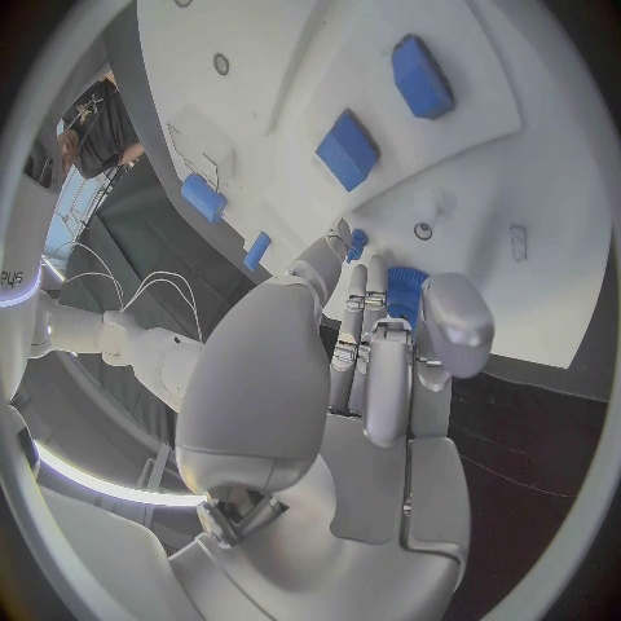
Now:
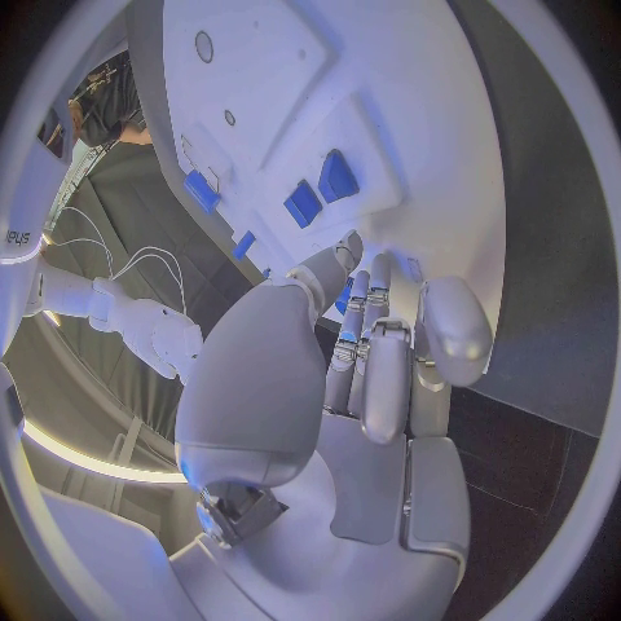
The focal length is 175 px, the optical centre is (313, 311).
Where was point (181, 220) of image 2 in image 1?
[193, 243]
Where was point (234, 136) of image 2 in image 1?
[230, 95]
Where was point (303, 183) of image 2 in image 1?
[342, 118]
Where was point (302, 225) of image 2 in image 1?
[347, 185]
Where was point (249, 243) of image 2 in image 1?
[263, 248]
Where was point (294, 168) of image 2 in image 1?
[323, 105]
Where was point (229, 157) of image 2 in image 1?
[227, 135]
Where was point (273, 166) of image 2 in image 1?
[289, 117]
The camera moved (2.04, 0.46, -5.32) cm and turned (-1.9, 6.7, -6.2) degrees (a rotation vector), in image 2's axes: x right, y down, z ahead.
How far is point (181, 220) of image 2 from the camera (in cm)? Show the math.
Match in image 1: (193, 243)
Lens distortion: too large to triangulate
Depth ≈ 102.9 cm
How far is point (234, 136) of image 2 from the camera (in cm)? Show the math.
Match in image 1: (230, 95)
Lens distortion: too large to triangulate
Depth ≈ 11.6 cm
